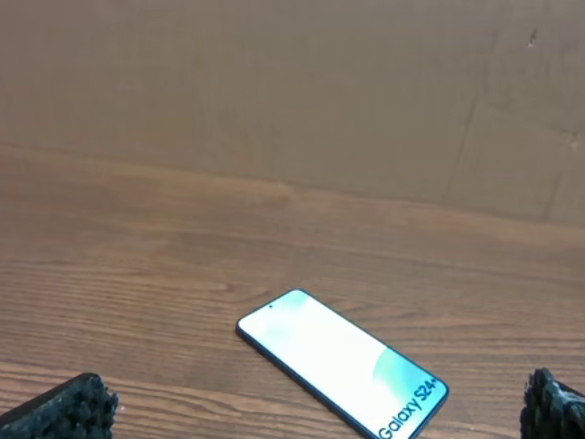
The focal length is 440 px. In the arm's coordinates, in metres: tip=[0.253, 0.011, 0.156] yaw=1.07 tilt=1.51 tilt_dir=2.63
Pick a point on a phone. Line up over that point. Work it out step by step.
Phone: at (385, 396)
Where the gripper would land: below the image
Offset right in the image ≈ 0.067 m
Offset up in the image ≈ 0.144 m
Image right, in the arm's axes = (cos(yaw), sin(yaw)) = (cos(1.07), sin(1.07)) = (0.480, 0.877)
Image up, in the arm's axes = (-sin(yaw), cos(yaw)) = (-0.877, 0.480)
Move = offset right × image right + offset up × image up = 0.067 × (0.480, 0.877) + 0.144 × (-0.877, 0.480) = (-0.094, 0.128) m
New position = tip + move = (0.253, 0.011) + (-0.094, 0.128) = (0.159, 0.139) m
Length of the move = √((-0.094)² + 0.128²) = 0.159 m
Lined up to begin with (within 0.02 m)? 0.159 ≥ 0.02, so no
